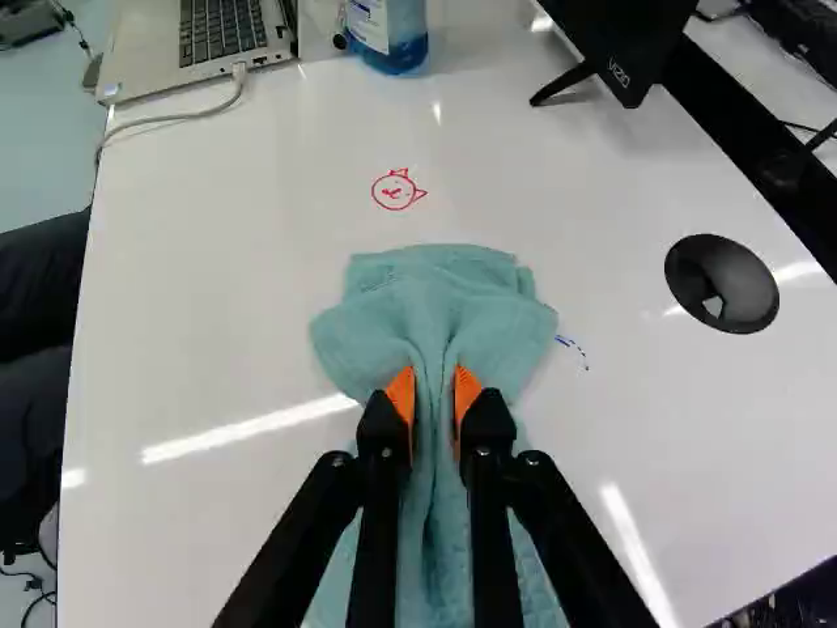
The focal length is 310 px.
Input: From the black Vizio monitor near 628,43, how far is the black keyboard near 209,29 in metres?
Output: 0.467
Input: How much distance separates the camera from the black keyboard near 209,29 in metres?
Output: 0.368
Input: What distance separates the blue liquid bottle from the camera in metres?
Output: 0.311
